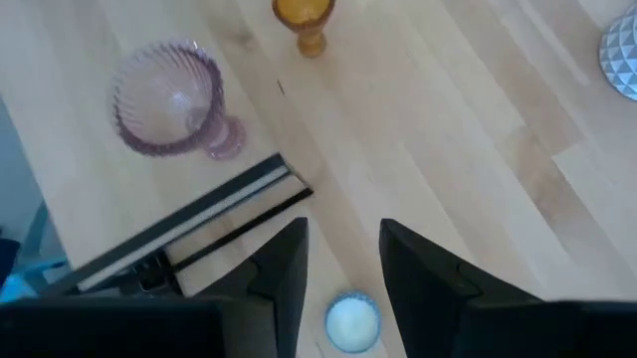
After a 3.7 inches push forward along its pointing axis, is the end effector still shy of the white holder at (x=353, y=323)? (Y/N)
Y.
Compared with the jaws, is the white holder at (x=353, y=323) on the left or the right? Tell me briefly.
Right, that's it.
Teleop check: in the wrist view, should I jog up or down to line up with the white holder at (x=353, y=323), and how far? Roughly is fine. Tell me briefly.
Target offset 8 inches down.
